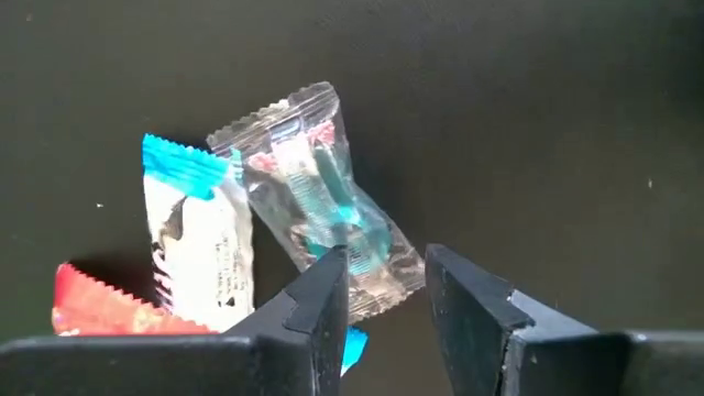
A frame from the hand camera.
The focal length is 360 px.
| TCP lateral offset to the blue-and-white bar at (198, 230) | left 6 cm |
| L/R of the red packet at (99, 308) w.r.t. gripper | left |
